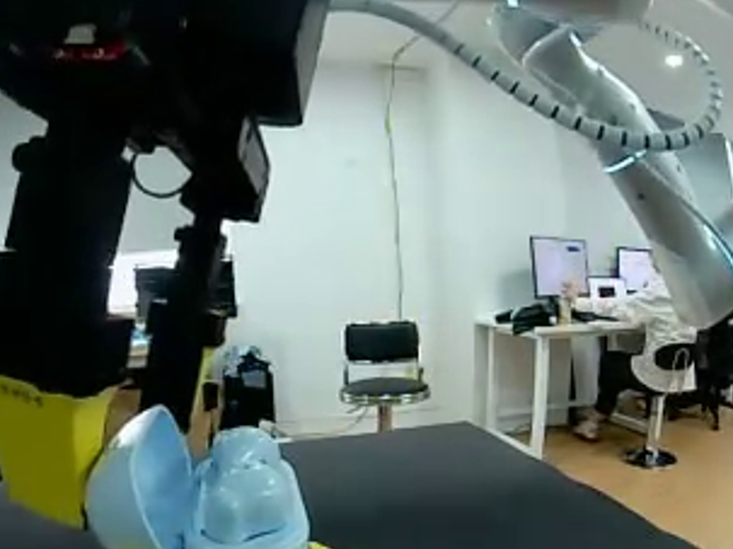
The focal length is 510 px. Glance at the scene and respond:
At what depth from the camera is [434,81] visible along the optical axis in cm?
321.8

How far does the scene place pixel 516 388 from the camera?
2.954m

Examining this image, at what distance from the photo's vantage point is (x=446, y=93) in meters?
3.101

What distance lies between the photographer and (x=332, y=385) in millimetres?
2880

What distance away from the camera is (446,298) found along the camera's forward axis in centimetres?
312.0

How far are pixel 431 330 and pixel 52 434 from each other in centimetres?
308.3

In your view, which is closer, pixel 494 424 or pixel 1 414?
pixel 1 414

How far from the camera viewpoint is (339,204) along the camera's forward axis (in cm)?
299.7

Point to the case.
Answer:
(216, 528)

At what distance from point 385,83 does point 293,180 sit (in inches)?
36.64

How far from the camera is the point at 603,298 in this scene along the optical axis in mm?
2804

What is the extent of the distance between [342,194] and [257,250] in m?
0.606

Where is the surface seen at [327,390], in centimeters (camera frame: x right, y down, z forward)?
(-21.5, 66.3, 286.9)

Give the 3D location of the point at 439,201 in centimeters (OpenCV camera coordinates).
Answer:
(46.7, -46.1, 319.6)

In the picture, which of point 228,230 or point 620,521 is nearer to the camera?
point 620,521

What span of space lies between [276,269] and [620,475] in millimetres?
2126

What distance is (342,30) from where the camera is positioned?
9.146 feet

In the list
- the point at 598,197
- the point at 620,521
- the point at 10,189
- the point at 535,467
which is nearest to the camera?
the point at 620,521
